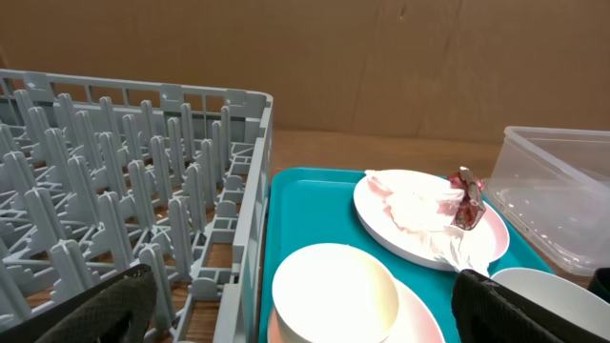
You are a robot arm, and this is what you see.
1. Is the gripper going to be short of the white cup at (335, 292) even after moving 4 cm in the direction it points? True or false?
True.
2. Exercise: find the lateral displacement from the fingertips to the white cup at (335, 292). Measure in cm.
Right 2 cm.
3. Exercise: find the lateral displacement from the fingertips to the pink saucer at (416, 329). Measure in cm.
Right 8 cm.
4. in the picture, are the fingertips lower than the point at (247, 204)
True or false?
True.
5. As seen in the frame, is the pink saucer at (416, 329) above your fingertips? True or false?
False.
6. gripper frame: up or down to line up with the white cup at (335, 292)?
Down.
